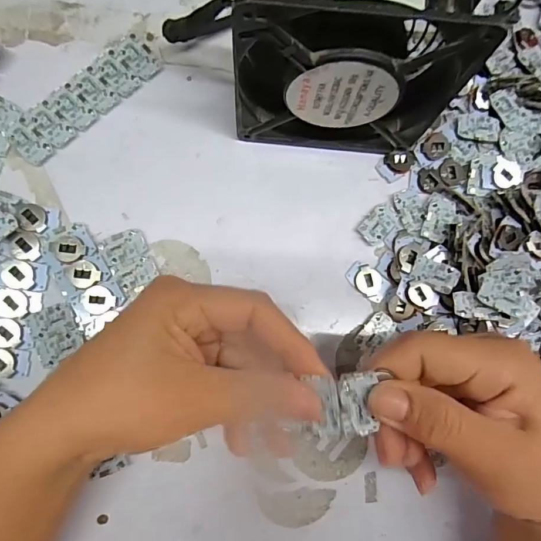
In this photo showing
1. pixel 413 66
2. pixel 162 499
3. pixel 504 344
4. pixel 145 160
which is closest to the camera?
pixel 504 344

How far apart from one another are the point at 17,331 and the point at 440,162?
304 mm

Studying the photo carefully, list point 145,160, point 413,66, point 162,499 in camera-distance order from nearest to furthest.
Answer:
point 413,66, point 162,499, point 145,160

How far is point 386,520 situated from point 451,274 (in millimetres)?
171

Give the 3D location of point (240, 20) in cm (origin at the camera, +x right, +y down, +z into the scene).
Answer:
(-1.3, -10.6, 18.6)

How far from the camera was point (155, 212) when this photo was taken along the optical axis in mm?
281

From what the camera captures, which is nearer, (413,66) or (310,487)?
(413,66)

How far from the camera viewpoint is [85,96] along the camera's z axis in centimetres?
28.0

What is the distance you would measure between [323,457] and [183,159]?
0.223 meters

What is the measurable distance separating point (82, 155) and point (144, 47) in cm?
8.5

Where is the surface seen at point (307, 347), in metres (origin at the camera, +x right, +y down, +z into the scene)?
(0.016, 0.034, 0.177)

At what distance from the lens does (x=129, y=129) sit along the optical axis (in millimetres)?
286

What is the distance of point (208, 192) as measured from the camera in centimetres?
29.0

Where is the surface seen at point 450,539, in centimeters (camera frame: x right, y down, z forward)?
(12.3, 18.4, 26.6)

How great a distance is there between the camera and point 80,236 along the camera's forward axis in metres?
0.261

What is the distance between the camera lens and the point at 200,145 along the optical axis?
29.3 cm

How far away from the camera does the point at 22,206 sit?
0.853ft

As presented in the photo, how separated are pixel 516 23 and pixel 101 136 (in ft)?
1.043

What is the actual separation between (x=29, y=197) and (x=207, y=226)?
0.114 meters

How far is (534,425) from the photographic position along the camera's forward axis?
0.167 metres

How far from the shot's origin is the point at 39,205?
268 mm

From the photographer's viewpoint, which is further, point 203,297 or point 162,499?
point 162,499
